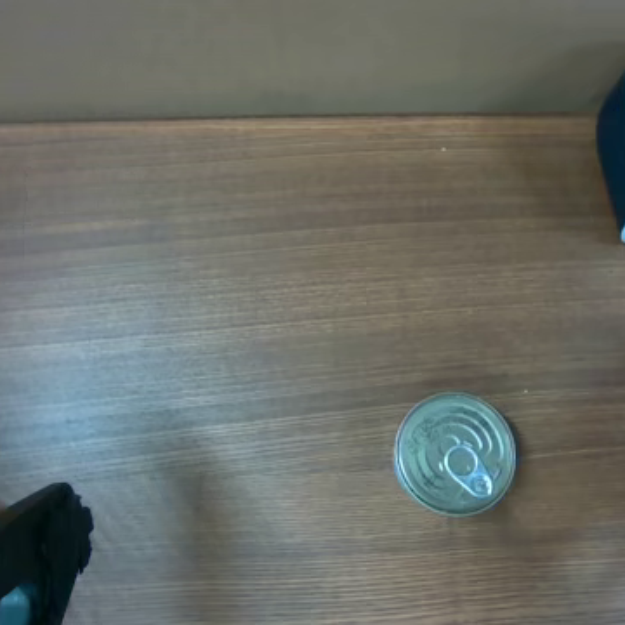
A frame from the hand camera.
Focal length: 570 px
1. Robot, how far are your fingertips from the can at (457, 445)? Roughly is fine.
Straight-line range from the fingertips to the can at (457, 445): 267 mm.
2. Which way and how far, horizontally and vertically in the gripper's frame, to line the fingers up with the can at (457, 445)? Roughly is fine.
In gripper coordinates, pointing the fingers straight at the can at (457, 445) calls for a shift of 56 mm to the right and 156 mm down.
